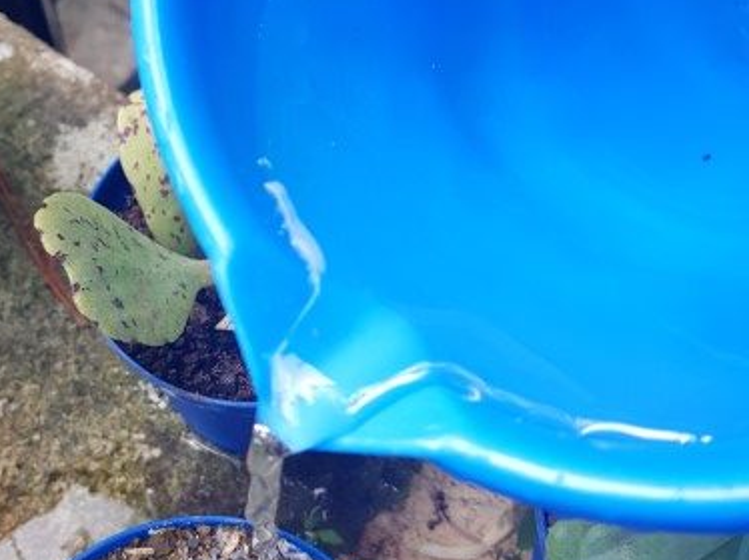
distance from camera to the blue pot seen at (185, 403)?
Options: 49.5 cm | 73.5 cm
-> 49.5 cm
